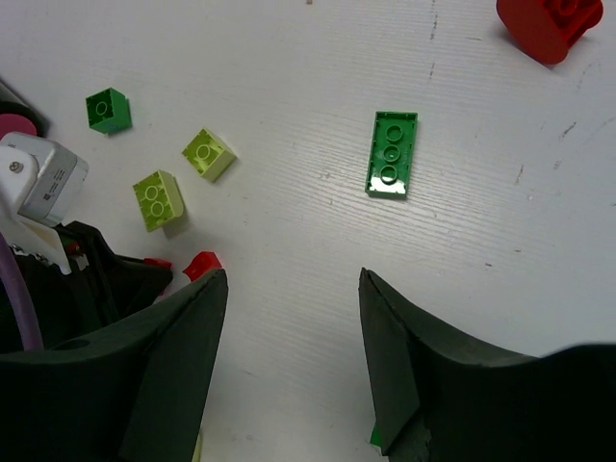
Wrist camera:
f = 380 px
(1) Which of the small green brick @ 157,192 and the small dark green lego @ 388,178 is the more distant one from the gripper's fingertips? Return JSON.
Solution: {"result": "small green brick"}
(2) Robot gripper question: is the red lego @ 206,262 more than 40 centimetres from the fingertips in a straight line? Return JSON.
Solution: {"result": false}
